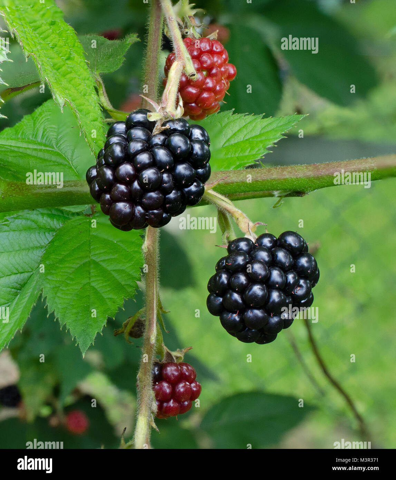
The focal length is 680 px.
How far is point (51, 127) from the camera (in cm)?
16.6
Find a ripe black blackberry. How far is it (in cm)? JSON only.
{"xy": [150, 171], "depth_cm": 12.4}
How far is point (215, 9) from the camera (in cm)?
22.1
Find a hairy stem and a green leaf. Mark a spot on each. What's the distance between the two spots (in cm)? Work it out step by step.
Hairy stem: at (147, 343), depth ≈ 14.1 cm
Green leaf: at (89, 273), depth ≈ 15.0 cm
Gap across the image ≈ 2.0 cm
Depth gap = 15.0 - 14.1 = 0.9 cm
Total distance = √(gap across the image² + depth gap²) = √(2.0² + 0.9²) = 2.2 cm
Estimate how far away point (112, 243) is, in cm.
15.4
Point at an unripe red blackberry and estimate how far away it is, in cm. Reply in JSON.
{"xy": [174, 388], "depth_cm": 15.5}
